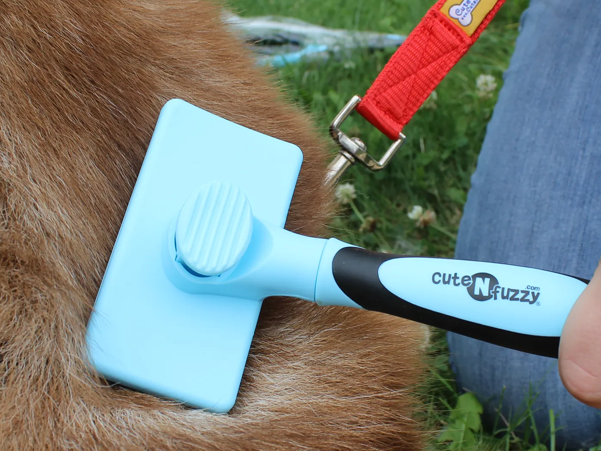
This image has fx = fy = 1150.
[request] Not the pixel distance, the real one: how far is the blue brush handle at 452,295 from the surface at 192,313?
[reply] 9.3 cm
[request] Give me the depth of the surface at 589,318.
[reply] 39.6 cm
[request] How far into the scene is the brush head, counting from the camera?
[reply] 39.8 cm
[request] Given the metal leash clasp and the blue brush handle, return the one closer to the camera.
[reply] the blue brush handle
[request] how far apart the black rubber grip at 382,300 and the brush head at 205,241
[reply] 6.6 cm
